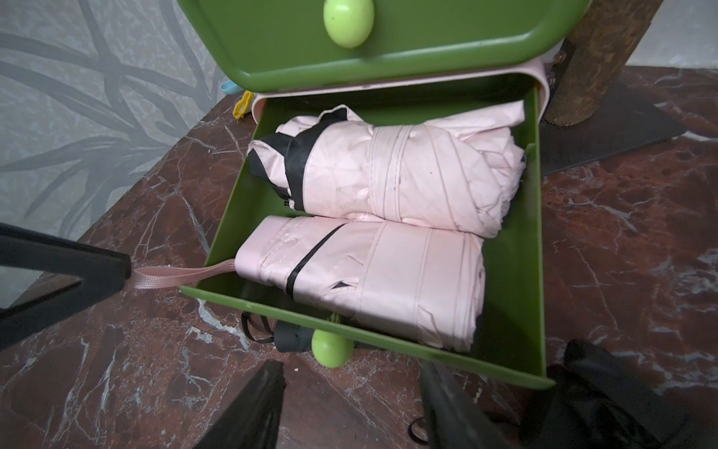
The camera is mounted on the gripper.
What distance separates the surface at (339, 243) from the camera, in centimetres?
15
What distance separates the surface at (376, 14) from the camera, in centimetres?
12
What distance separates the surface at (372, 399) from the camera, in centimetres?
20
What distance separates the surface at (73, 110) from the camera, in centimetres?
41
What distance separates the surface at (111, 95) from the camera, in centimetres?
44
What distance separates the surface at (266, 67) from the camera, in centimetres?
16
